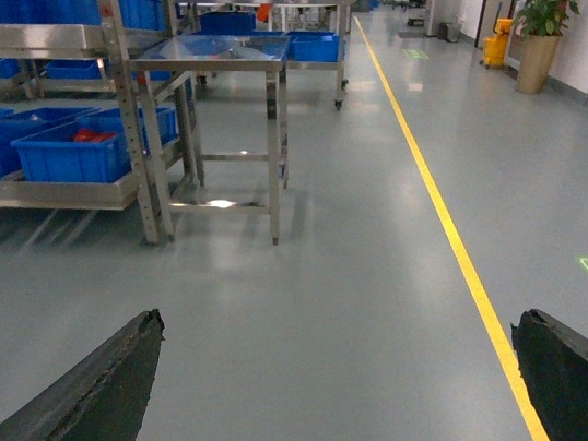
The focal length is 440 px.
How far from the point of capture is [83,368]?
0.255 feet

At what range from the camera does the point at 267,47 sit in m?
1.795

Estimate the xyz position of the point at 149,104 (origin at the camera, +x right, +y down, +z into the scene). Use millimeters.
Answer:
(-538, -433, 1634)

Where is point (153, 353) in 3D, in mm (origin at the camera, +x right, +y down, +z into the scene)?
(-30, 29, 95)

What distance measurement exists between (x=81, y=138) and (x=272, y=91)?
3.164 ft

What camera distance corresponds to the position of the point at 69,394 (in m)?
0.070

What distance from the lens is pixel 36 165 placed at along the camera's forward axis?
5.394 feet

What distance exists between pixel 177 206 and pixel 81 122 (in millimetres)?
646

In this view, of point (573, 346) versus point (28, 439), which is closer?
point (28, 439)

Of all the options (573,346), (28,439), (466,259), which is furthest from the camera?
(466,259)

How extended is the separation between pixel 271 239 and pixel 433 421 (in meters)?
1.043

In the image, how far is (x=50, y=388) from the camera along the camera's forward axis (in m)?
0.071

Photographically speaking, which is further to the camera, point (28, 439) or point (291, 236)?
point (291, 236)

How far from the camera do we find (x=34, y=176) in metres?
1.665

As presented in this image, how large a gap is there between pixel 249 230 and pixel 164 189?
440 millimetres

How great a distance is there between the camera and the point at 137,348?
0.084m

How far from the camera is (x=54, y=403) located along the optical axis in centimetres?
6.9

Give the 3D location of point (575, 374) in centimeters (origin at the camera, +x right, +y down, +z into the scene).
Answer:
(5.3, 2.9, 8.1)

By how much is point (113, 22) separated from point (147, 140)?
1.595 ft

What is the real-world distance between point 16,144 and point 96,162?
0.963ft

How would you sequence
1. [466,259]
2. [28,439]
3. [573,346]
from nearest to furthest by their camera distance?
1. [28,439]
2. [573,346]
3. [466,259]

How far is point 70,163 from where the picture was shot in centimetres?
163.3
